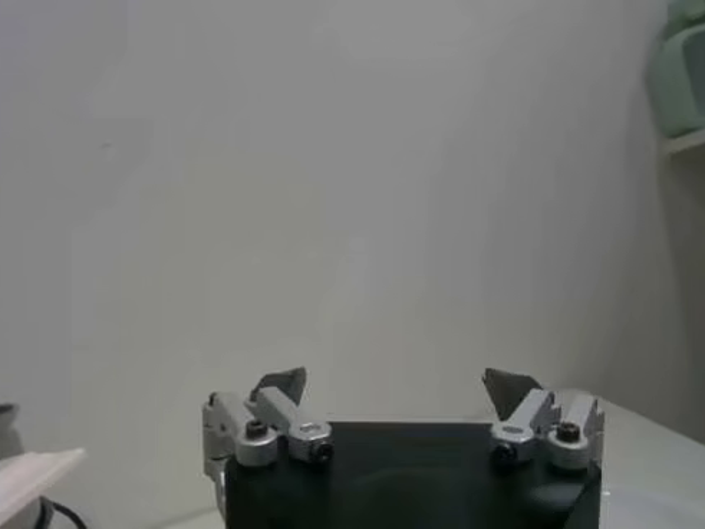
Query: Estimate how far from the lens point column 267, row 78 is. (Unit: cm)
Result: 59.5 cm
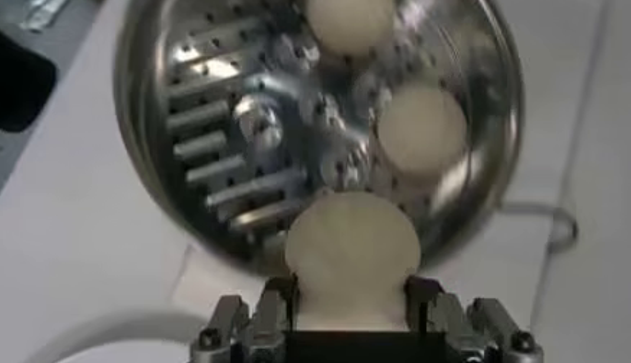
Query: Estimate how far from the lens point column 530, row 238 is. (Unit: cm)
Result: 57.1 cm
